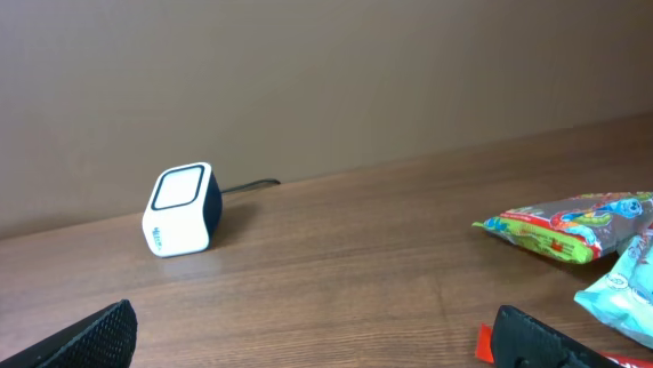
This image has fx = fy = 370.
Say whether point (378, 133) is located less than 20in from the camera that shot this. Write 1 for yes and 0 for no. 0
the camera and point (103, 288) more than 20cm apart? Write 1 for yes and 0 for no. 1
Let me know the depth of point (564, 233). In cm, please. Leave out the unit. 29.8
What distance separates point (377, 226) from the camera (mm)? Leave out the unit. 467
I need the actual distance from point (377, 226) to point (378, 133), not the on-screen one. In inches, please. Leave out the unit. 7.8
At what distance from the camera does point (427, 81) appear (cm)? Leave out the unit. 57.1
